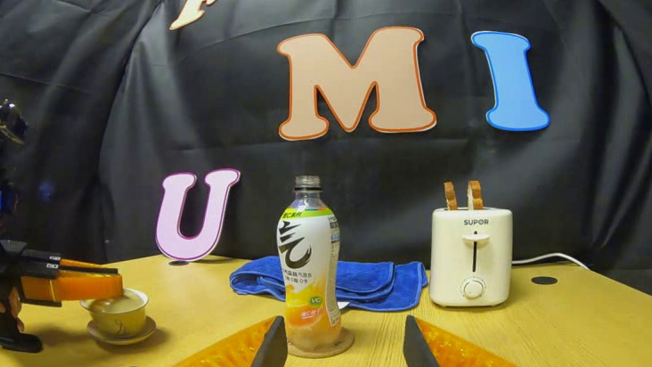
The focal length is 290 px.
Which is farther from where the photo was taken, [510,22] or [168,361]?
[510,22]

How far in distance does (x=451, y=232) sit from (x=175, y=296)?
496 millimetres

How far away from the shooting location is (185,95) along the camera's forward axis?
81.0 cm

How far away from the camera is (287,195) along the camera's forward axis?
0.712 m

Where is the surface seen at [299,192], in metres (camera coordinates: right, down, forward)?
(-0.026, 0.010, 0.278)

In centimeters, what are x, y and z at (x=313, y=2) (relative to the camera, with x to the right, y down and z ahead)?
(-5.4, -63.4, 70.1)

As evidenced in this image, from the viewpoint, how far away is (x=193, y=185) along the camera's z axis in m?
0.783

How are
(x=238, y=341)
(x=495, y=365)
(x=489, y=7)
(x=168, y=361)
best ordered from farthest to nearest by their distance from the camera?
(x=489, y=7)
(x=168, y=361)
(x=238, y=341)
(x=495, y=365)

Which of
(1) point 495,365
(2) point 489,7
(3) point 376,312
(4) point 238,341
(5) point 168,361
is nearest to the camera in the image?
(1) point 495,365

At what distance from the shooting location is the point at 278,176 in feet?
2.357

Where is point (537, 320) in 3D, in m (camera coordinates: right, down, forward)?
(0.290, 0.214, 0.265)

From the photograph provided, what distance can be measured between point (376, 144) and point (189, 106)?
0.615 metres

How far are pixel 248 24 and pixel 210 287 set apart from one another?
858 mm

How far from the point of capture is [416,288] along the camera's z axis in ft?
1.492

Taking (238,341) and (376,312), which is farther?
(376,312)

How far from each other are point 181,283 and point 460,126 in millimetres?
726

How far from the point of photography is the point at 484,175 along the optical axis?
1.816 ft

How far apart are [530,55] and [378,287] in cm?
72.0

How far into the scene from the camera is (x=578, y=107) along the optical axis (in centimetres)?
45.5

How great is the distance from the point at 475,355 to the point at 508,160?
1.899 ft

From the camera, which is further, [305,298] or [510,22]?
[510,22]

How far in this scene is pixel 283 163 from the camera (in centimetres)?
71.3

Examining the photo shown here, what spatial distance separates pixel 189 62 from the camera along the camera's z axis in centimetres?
81.5
